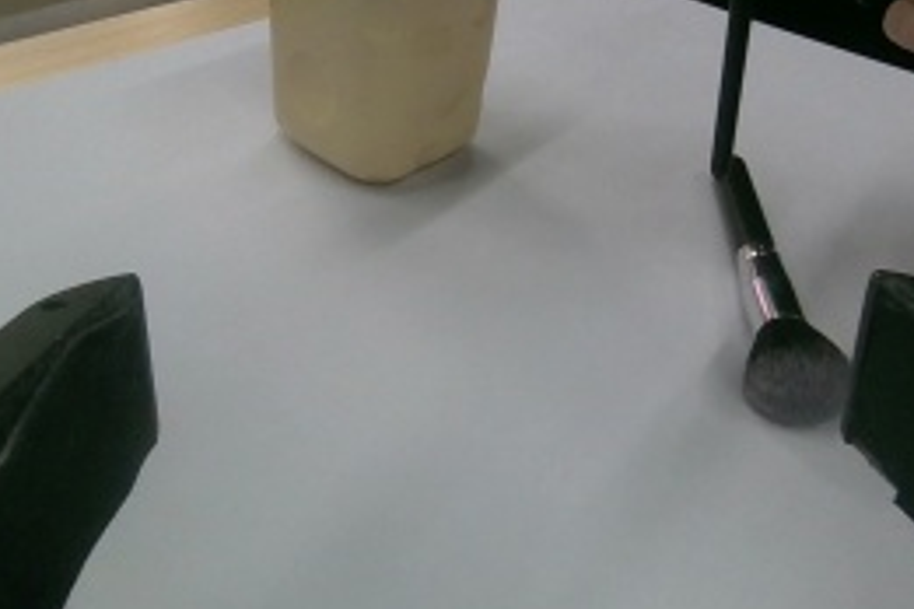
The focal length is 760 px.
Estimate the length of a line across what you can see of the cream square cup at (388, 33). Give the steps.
Physical size ~ 9.6 cm
Edges: (271, 33), (492, 33)
Size in the image = 492 - 271 = 221 px
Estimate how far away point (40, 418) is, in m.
0.070
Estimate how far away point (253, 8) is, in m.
0.551
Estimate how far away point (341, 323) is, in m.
0.281
